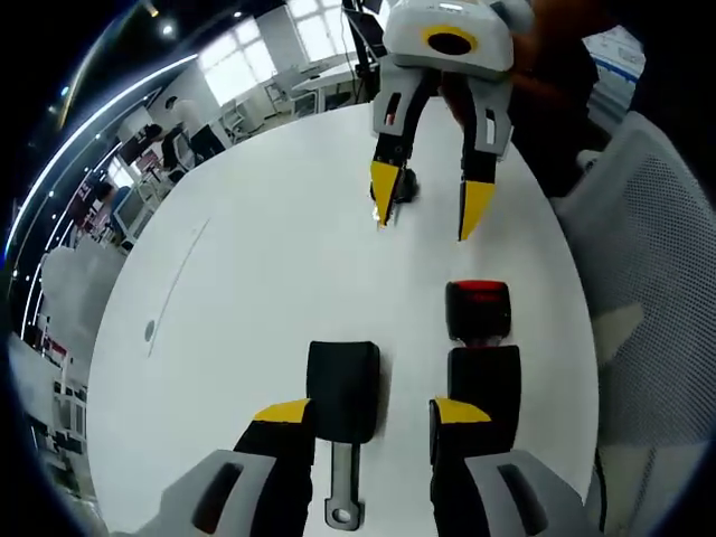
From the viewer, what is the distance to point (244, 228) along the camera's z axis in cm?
31.6

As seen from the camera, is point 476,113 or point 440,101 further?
point 440,101

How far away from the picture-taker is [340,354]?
0.526 ft

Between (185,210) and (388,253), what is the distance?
55.0 centimetres

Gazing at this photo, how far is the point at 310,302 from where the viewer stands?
0.224 meters

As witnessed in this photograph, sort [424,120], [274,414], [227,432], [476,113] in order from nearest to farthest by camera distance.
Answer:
1. [274,414]
2. [476,113]
3. [227,432]
4. [424,120]

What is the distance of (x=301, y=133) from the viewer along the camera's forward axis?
18.80 inches

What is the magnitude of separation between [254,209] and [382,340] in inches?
11.52

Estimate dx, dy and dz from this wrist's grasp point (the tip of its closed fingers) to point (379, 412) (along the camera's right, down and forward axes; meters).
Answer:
(0.005, 0.040, 0.046)

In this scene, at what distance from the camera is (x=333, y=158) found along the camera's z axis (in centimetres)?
35.9

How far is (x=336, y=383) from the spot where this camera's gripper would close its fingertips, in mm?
46

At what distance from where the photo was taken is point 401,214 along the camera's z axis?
10.10 inches

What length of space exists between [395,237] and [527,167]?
0.241 meters

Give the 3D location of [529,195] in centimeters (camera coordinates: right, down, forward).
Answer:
(20.4, -11.1, 23.4)

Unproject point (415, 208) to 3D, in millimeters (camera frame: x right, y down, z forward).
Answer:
(54, -85, 256)

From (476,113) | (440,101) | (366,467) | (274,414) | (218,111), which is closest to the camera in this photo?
(274,414)

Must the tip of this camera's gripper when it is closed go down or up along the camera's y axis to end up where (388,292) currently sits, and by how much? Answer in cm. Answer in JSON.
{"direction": "up", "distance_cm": 5.0}

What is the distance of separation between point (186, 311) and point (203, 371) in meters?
0.108

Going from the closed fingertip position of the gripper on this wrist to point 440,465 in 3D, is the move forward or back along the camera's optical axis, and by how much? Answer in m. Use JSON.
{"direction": "back", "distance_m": 0.060}

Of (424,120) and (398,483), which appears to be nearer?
(398,483)

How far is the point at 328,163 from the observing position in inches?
13.88

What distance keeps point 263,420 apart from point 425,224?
0.744 ft

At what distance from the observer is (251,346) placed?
0.214 meters

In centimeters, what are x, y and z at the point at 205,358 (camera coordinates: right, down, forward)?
(-19.0, 8.7, 21.8)

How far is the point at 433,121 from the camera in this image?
373 mm

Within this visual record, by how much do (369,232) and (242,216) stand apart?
230 millimetres

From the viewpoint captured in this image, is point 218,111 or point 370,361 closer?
point 370,361
